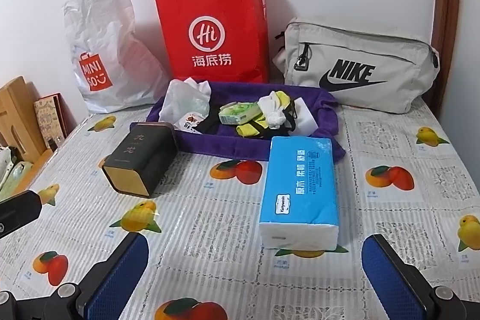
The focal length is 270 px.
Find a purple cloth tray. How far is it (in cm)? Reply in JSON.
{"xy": [207, 144], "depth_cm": 44.4}
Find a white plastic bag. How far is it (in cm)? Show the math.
Location: (181, 99)
Endpoints: (164, 96), (209, 111)
Apparent span = sqrt((209 - 164)^2 + (111 - 96)^2) = 47 px
Actual span ≈ 9.6 cm
Distance = focal length * actual span / apparent span = 270 * 9.6 / 47 = 55.1 cm
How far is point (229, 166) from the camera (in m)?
0.43
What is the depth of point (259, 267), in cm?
29.2
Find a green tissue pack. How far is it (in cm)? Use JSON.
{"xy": [237, 114], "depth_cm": 46.2}
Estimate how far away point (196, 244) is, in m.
0.32
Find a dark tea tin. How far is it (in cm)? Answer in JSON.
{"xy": [141, 163], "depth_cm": 36.5}
